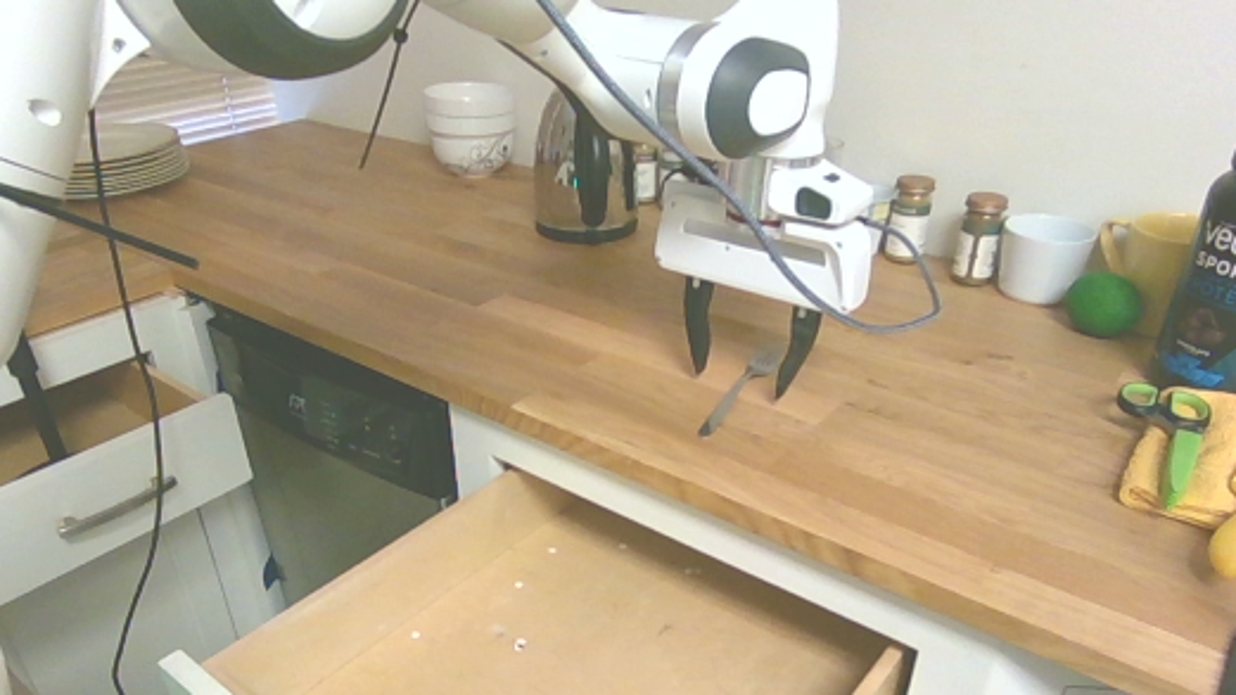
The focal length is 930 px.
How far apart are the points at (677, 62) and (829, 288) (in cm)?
22.7
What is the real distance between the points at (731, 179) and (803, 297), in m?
0.117
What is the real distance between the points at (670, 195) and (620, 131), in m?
0.122
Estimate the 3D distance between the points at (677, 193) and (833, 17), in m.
0.192
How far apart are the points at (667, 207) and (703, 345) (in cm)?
13.3
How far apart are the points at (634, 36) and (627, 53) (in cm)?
1.4
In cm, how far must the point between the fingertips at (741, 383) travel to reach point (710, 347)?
4.6
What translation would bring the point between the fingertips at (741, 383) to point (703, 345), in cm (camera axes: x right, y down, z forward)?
-3.6, -3.6, -0.2
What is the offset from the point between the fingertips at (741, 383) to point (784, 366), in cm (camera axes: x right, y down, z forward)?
3.0, -1.1, -4.9
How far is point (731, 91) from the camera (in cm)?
64.2
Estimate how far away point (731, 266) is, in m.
0.822
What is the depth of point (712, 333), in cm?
89.0
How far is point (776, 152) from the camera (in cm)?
73.5
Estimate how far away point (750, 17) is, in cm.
66.2
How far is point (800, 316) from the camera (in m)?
0.806
